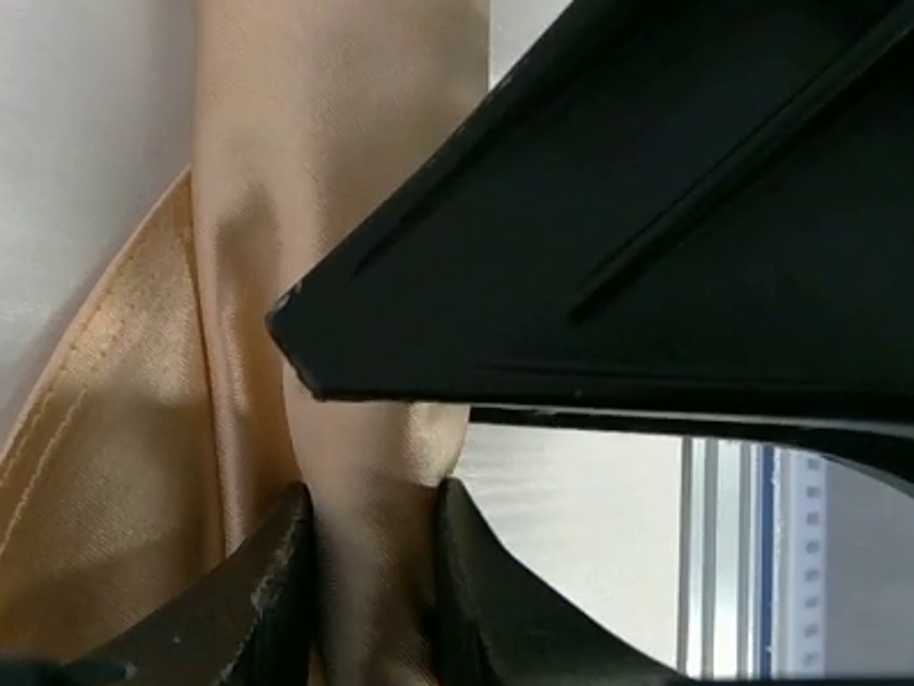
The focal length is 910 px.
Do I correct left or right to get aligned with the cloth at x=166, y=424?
Left, judging by the image.
